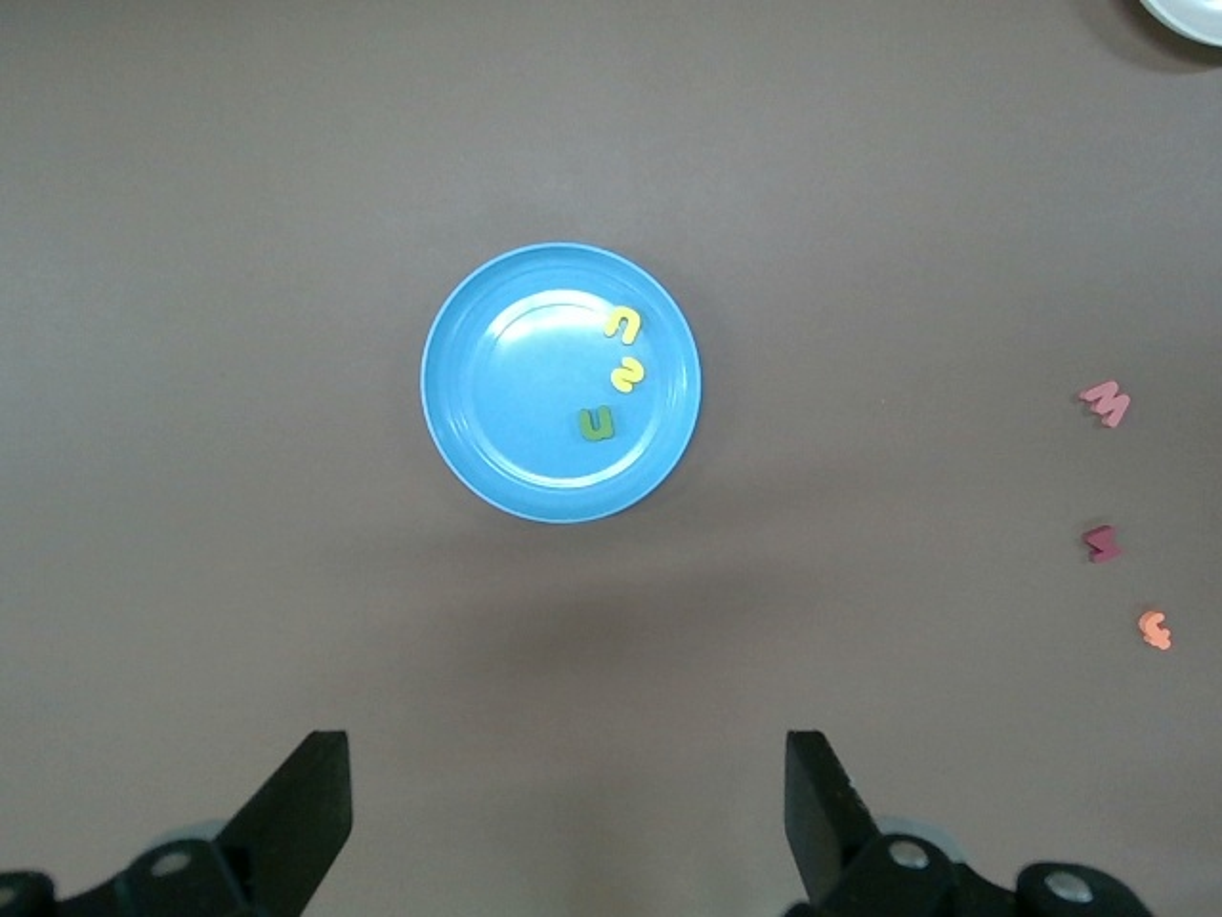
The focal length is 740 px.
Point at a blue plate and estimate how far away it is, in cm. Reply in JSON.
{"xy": [562, 363], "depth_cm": 53.9}
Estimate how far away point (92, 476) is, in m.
0.553
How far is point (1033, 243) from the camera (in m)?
0.537
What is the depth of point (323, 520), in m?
0.561
